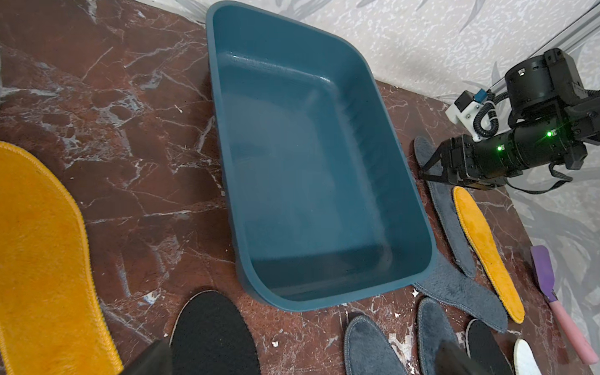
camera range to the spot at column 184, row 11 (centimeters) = 42.9
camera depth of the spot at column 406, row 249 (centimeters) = 36.5
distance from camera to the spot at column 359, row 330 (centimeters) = 31.8
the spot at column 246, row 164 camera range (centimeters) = 34.2
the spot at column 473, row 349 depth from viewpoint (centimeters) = 38.6
